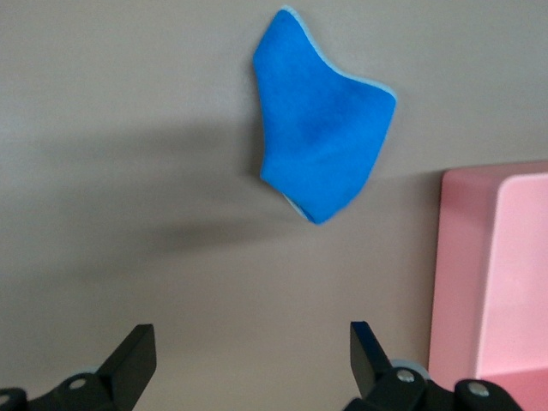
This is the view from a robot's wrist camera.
the spot at (490,352) z-depth - 18 inches
the spot at (274,159) depth - 12 inches
measured depth of the spot at (484,319) - 13 inches
the spot at (227,23) range from camera - 13 inches
closest between the spot at (275,398) and the spot at (455,387) - The spot at (455,387)
the spot at (67,329) camera depth - 15 inches
true distance the spot at (455,387) to the spot at (227,23) - 13 inches
the spot at (484,319) to the spot at (274,159) straight line - 10 inches
